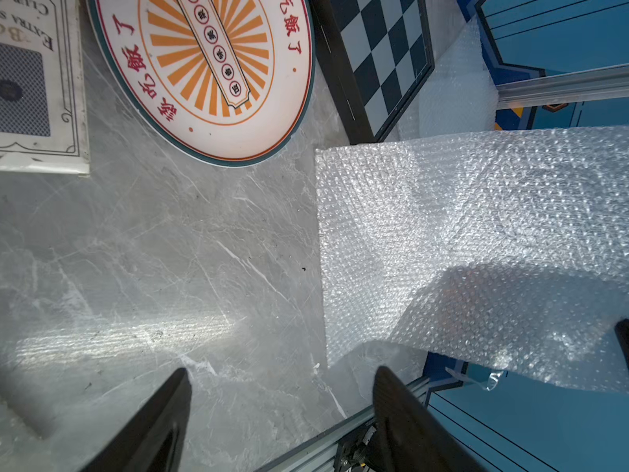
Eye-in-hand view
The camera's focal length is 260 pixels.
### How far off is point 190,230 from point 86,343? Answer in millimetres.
107 millimetres

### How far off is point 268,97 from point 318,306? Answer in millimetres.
249 millimetres

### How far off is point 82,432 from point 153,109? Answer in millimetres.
235 millimetres

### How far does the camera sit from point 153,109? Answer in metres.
0.167 metres

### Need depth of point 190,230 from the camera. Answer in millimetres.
216 millimetres

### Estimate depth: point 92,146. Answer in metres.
0.158 metres

